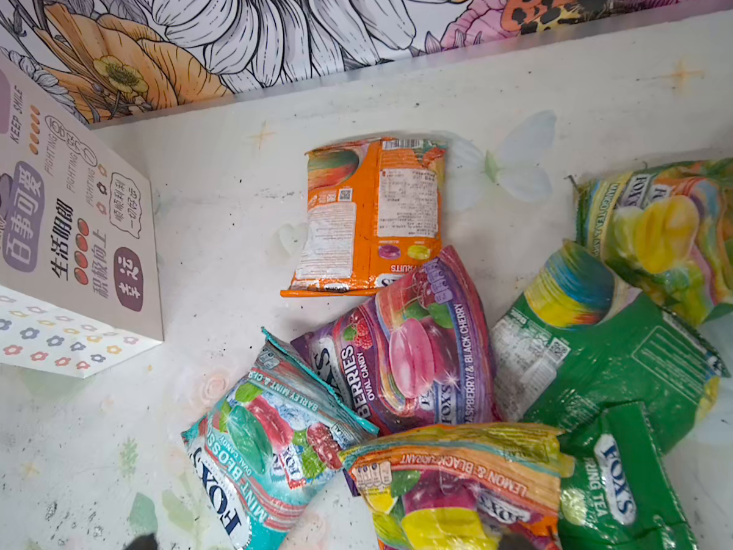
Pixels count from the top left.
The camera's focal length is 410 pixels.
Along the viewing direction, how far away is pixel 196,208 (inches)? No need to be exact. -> ~18 in
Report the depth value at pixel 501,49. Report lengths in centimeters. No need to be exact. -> ~43 cm
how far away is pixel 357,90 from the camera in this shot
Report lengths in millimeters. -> ~455 mm
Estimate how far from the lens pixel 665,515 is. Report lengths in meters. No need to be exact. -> ~0.22 m
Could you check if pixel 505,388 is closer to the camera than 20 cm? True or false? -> false
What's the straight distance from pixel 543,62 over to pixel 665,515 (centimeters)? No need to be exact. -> ~34 cm
